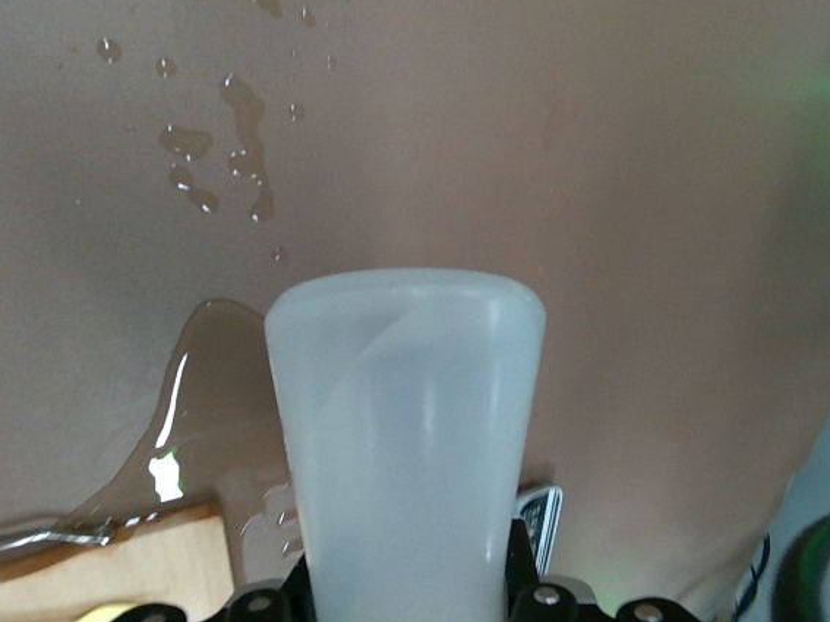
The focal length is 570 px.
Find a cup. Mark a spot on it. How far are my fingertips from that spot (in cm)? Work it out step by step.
Where the fingertips would meet: at (422, 545), depth ≈ 16.4 cm
Cup: at (406, 366), depth ≈ 12.1 cm
Ahead = object depth - fingertip depth = 12.1 - 16.4 = -4.3 cm
Right of the fingertips ≈ -0.1 cm
Down from the fingertips ≈ -5.4 cm
Straight-line distance = sqrt(ahead^2 + right^2 + down^2) = sqrt((-4.3)^2 + (-0.1)^2 + (-5.4)^2) = 6.9 cm
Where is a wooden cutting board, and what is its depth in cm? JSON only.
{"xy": [169, 559], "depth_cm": 37.0}
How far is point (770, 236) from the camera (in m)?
0.556
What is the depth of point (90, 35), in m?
0.244
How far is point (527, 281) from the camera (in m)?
0.431
